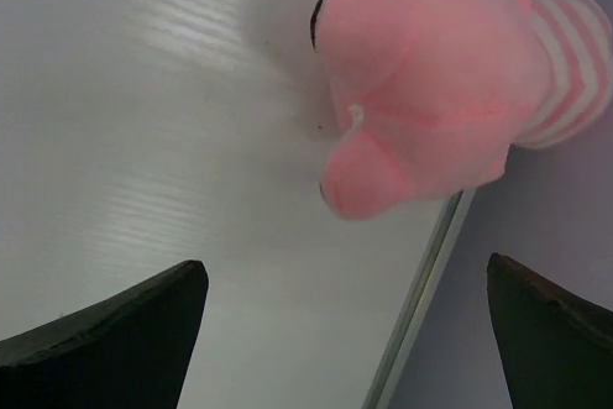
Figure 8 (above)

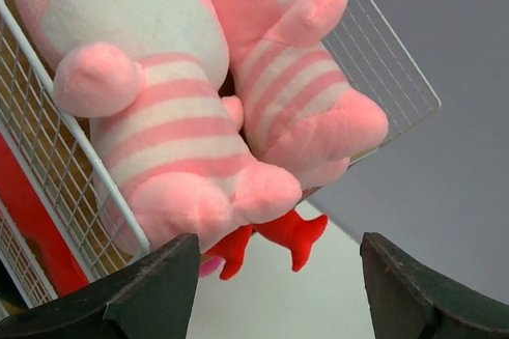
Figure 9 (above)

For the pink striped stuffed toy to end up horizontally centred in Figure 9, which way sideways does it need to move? right
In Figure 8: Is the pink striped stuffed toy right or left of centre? right
